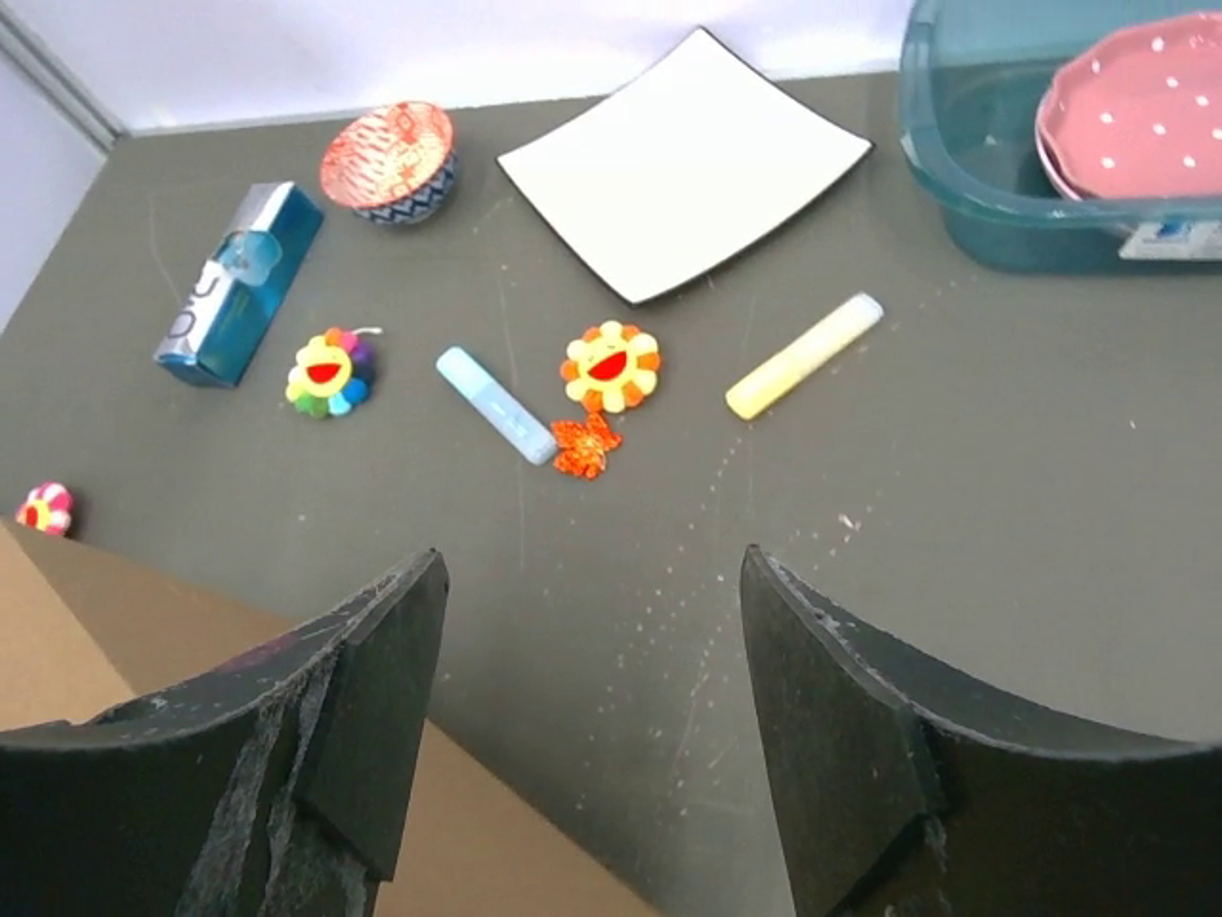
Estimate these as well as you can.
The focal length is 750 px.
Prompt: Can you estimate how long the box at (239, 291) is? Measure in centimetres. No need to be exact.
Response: around 19 cm

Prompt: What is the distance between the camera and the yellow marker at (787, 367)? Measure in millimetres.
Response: around 480 mm

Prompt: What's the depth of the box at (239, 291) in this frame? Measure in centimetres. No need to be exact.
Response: around 60 cm

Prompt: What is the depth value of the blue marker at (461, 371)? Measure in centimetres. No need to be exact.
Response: around 53 cm

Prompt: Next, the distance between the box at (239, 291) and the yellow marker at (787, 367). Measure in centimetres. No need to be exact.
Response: around 44 cm

